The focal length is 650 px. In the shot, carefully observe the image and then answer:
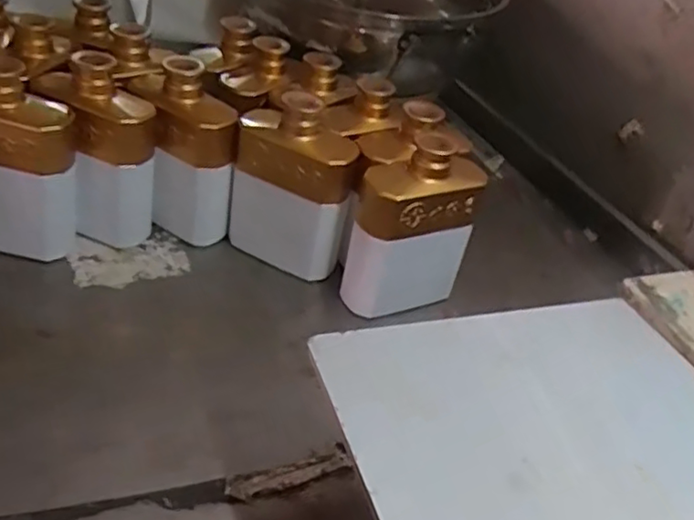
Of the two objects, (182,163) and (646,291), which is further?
(182,163)

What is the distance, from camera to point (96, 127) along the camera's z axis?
1.845ft

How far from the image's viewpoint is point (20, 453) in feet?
1.44

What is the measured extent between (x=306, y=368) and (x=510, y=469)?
18.6 centimetres

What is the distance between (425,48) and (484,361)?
0.38m

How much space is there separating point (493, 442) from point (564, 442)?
0.06m

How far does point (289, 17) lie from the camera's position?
796 millimetres

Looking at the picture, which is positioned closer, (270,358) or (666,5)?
(270,358)

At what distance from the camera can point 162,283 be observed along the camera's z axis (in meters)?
0.61

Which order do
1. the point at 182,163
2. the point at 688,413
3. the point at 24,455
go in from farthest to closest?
the point at 182,163, the point at 688,413, the point at 24,455

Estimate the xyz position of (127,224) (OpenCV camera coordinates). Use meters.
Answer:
(-0.215, -0.034, 0.631)

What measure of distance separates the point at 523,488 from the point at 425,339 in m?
0.20

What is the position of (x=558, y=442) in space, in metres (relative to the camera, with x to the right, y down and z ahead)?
(0.169, 0.146, 0.528)

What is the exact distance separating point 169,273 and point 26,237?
5.69 inches

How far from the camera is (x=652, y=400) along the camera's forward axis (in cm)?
50.5

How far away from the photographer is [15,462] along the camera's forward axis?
43.1 centimetres

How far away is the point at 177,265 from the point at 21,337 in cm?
15.3

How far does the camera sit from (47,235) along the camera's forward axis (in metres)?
0.62

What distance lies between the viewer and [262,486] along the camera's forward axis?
446 mm

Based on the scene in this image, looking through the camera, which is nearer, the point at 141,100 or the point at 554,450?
the point at 554,450

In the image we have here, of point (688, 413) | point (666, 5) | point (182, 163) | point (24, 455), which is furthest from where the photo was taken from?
point (666, 5)

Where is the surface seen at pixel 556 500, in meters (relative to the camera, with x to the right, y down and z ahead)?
(0.172, 0.198, 0.544)

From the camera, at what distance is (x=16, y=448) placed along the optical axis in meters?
0.44
